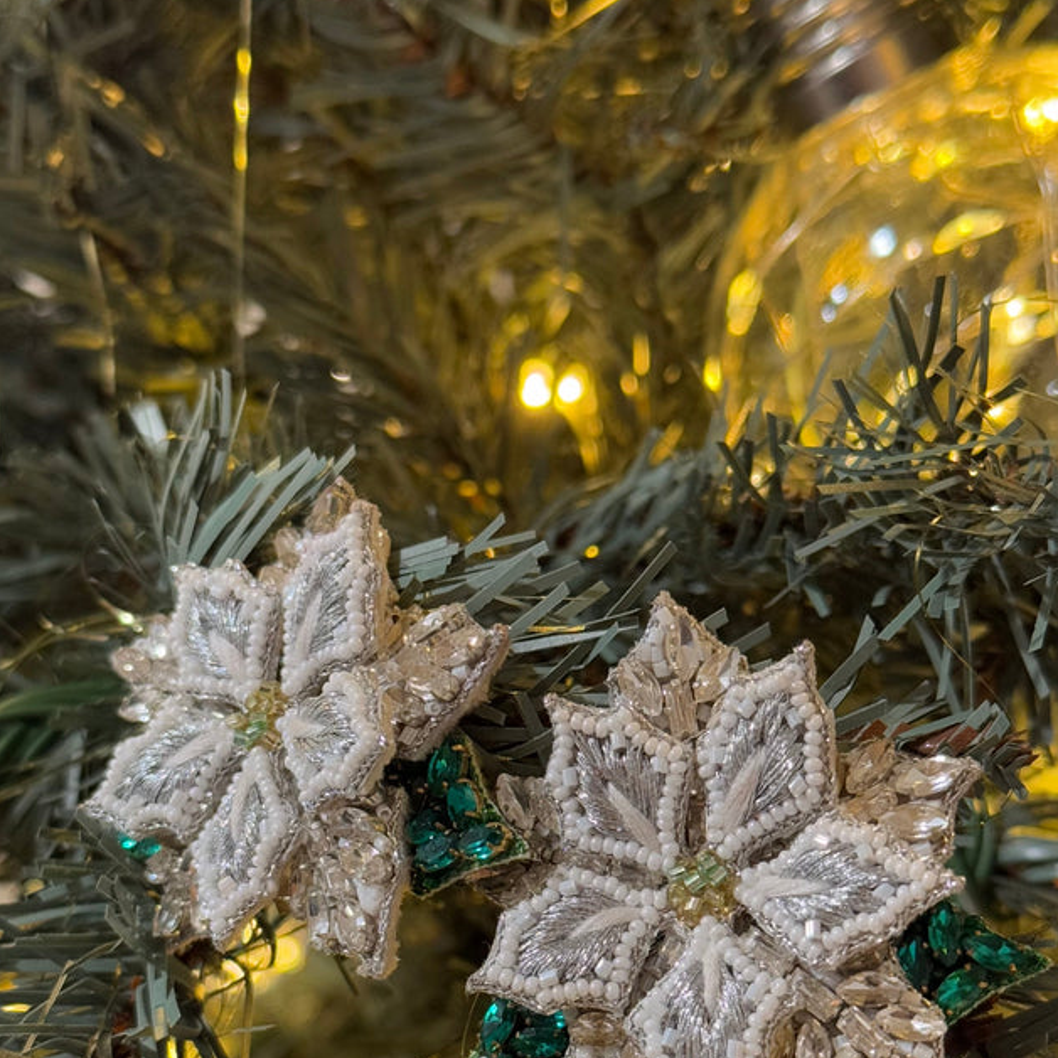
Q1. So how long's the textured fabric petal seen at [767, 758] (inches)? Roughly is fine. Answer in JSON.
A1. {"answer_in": 1}

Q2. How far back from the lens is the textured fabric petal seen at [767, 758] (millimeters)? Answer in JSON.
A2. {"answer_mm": 225}

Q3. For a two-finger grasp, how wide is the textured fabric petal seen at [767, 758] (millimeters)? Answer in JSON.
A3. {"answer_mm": 15}

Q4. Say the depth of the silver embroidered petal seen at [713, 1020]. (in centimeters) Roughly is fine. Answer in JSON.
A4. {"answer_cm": 22}

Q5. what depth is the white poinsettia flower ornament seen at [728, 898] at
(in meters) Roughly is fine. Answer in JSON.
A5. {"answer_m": 0.23}

